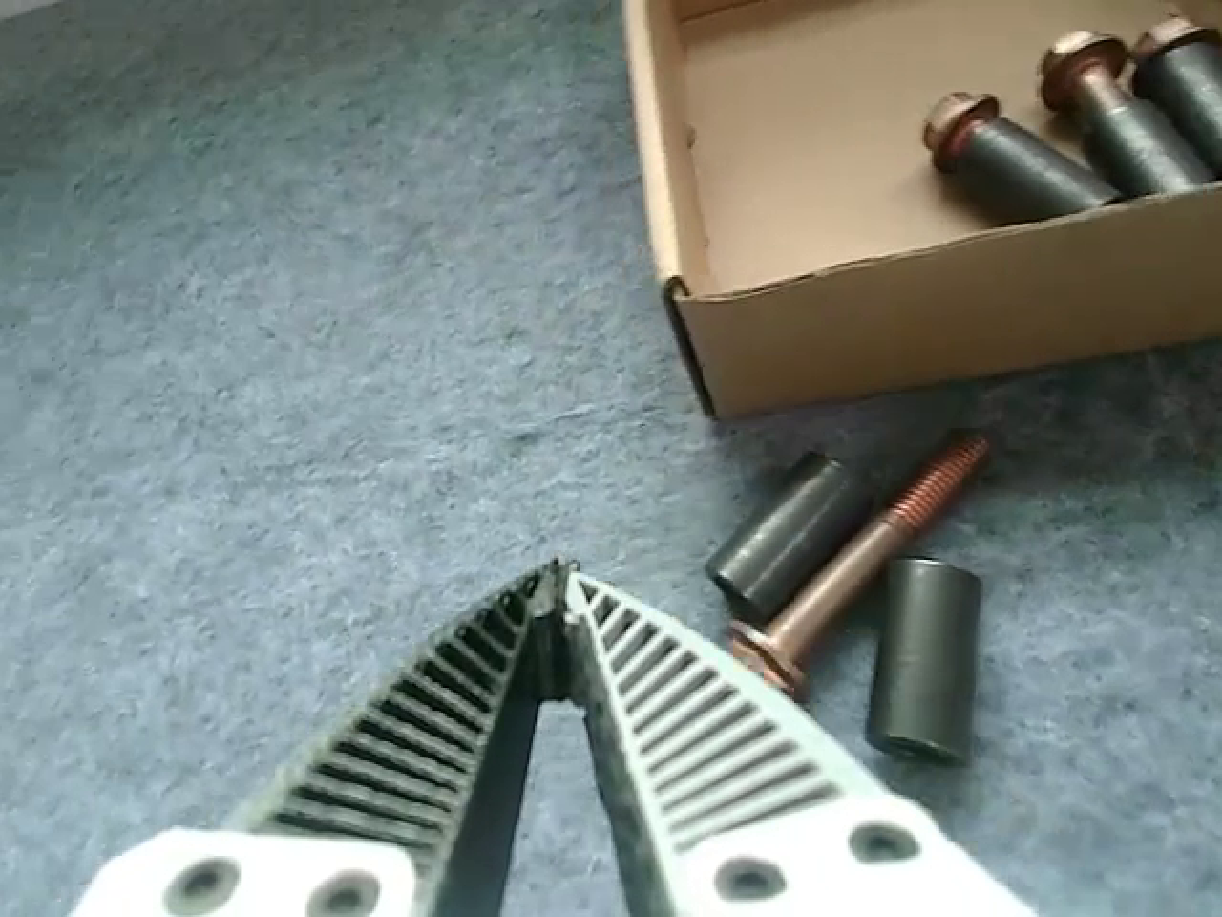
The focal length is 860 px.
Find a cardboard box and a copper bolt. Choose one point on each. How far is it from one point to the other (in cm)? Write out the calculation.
Cardboard box: pixel (825, 272), depth ≈ 15.8 cm
Copper bolt: pixel (1083, 62), depth ≈ 20.3 cm
Gap in the image plane ≈ 9.3 cm
Depth gap = 20.3 - 15.8 = 4.5 cm
Total distance = √(gap in the image plane² + depth gap²) = √(9.3² + 4.5²) = 10.3 cm
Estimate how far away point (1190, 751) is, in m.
0.149
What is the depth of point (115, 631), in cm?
22.6
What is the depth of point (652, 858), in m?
0.081
